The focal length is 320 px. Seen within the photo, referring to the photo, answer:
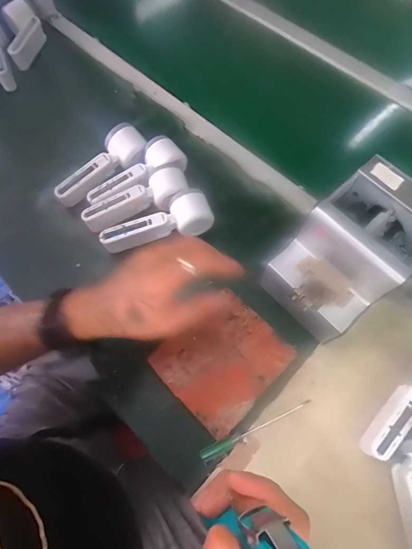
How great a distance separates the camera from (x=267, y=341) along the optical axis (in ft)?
1.349

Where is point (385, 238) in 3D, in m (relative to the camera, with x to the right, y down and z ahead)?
(0.231, -0.046, 0.415)

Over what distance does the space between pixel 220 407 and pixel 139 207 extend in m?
0.310

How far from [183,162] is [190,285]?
26.7 centimetres

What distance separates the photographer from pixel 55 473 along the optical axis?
501 millimetres

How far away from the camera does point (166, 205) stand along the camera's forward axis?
49.3 cm

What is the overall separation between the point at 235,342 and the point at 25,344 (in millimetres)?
240

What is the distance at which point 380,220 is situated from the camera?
1.238 feet

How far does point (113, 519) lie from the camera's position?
52.2 centimetres

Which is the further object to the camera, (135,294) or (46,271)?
(46,271)

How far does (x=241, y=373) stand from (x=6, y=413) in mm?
422

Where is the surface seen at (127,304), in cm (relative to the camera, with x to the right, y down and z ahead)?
(-7.8, 2.9, 31.7)

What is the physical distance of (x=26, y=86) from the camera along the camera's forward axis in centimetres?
63.8

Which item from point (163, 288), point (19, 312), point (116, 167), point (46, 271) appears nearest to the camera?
point (163, 288)

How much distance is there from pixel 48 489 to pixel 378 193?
0.631 metres

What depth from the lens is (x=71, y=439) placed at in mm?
508

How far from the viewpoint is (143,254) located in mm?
317

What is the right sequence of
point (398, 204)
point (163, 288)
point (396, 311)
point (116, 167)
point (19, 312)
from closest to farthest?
point (163, 288) < point (19, 312) < point (398, 204) < point (396, 311) < point (116, 167)

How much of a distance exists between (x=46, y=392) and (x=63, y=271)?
21.0cm

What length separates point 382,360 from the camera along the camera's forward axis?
1.448 ft

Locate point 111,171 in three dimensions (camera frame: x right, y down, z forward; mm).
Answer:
(-149, -163, 508)

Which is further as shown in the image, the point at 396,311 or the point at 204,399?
the point at 396,311

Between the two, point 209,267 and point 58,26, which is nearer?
point 209,267
